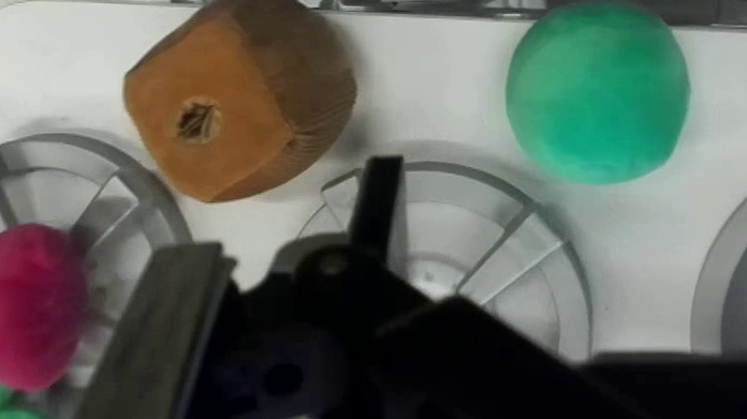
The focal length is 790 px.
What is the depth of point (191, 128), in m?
0.28
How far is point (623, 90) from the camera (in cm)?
26.8
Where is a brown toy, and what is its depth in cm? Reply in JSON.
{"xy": [240, 90], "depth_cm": 27.3}
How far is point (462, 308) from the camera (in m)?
0.10
